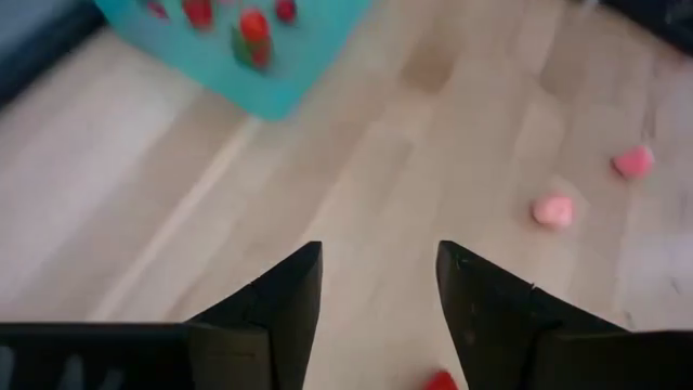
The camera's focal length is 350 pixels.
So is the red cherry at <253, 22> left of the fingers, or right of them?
Left
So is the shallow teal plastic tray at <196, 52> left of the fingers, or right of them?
Left
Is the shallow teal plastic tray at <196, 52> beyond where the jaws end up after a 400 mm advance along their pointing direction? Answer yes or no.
No
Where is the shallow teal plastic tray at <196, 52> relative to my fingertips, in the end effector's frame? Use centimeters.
12.5 cm left, 7.0 cm up, 18.6 cm forward
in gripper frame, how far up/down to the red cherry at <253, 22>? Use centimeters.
9.3 cm up
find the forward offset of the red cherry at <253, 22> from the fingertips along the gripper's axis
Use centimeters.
21.3 cm
